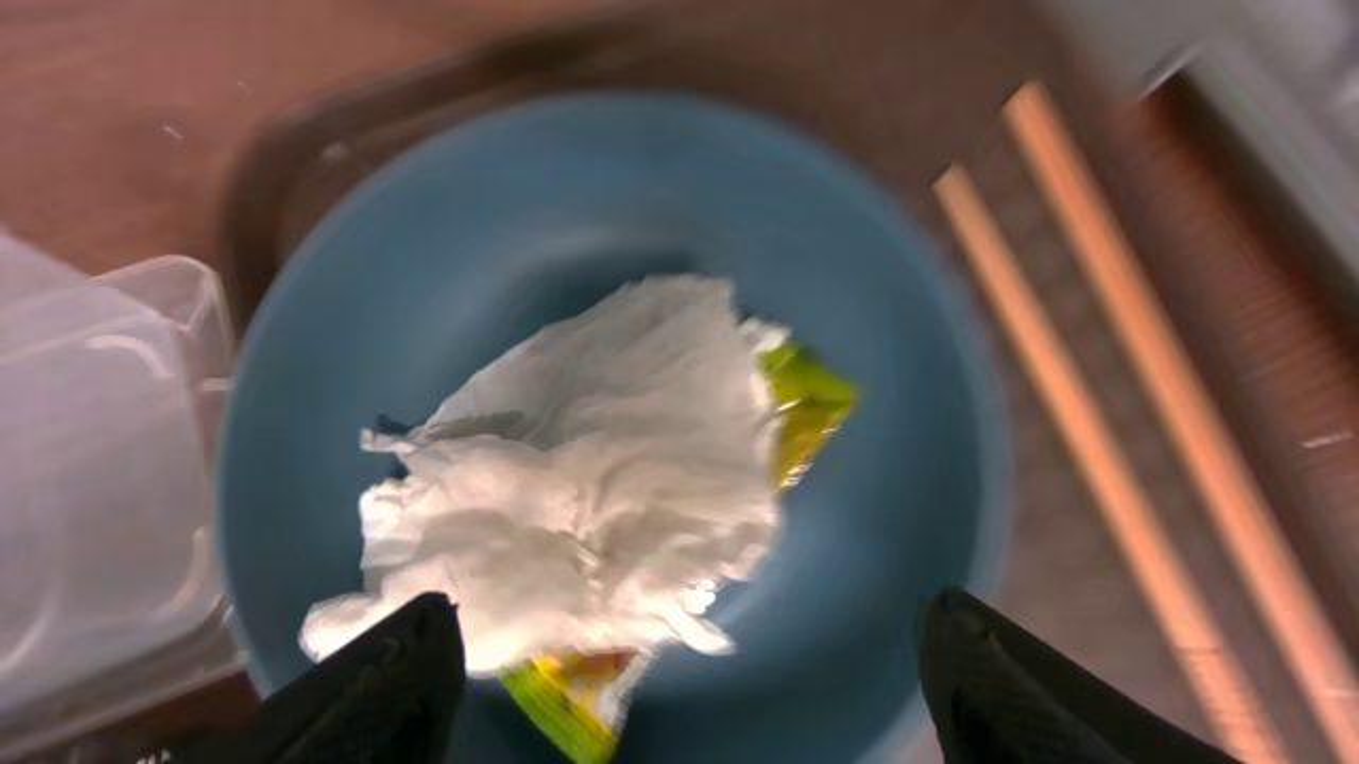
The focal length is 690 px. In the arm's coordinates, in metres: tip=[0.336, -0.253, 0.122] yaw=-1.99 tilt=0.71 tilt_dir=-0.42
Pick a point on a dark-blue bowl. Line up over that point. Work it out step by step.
Dark-blue bowl: at (582, 192)
Spot straight below the gripper: (679, 595)
Gap right in the image: about -0.033 m
Gap up in the image: about 0.120 m
Image right, in the arm's axes = (cos(yaw), sin(yaw)) = (cos(-1.99), sin(-1.99)) = (-0.407, -0.913)
Image up, in the arm's axes = (-sin(yaw), cos(yaw)) = (0.913, -0.407)
Move = gap right * image right + gap up * image up = -0.033 * (-0.407, -0.913) + 0.120 * (0.913, -0.407) = (0.123, -0.019) m
Target = tip + move = (0.336, -0.253) + (0.123, -0.019) = (0.459, -0.272) m
Distance to move = sqrt(0.123^2 + (-0.019)^2) = 0.124 m
Lined up to begin with (within 0.02 m)? 0.124 >= 0.02, so no
